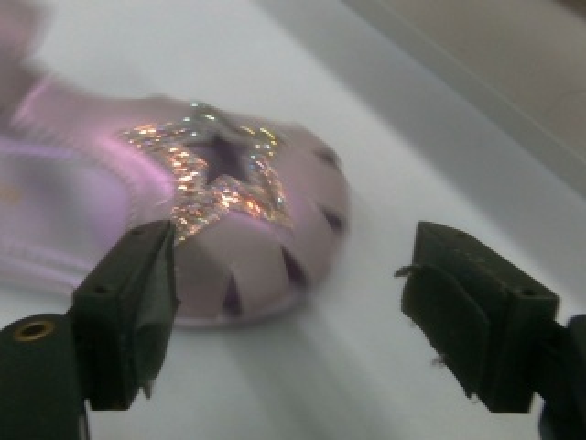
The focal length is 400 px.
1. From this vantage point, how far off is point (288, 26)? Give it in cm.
21.2 cm
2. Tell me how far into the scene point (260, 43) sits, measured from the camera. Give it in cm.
20.3 cm
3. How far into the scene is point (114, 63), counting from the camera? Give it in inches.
7.1 in
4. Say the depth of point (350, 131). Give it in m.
0.185 m
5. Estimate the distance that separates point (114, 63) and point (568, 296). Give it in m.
0.219 m
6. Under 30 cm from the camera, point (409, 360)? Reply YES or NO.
YES
